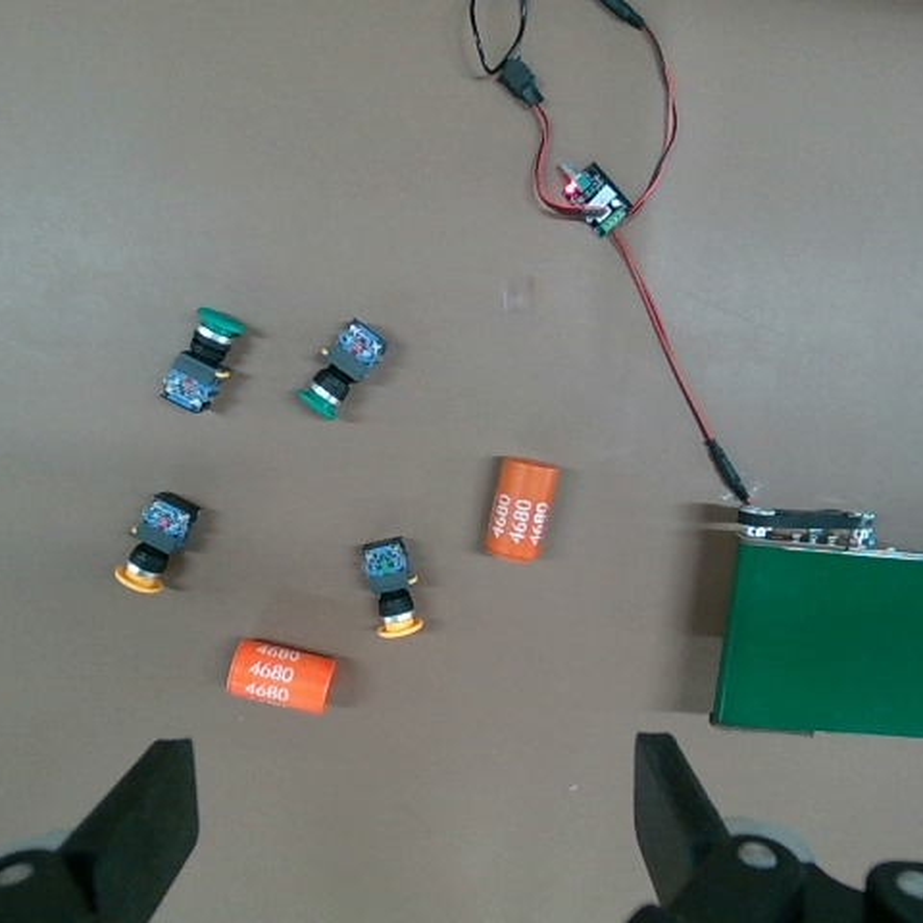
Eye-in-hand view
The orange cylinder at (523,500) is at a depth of 59.1 cm.
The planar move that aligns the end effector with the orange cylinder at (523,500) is 5.4 cm to the right and 0.0 cm up.
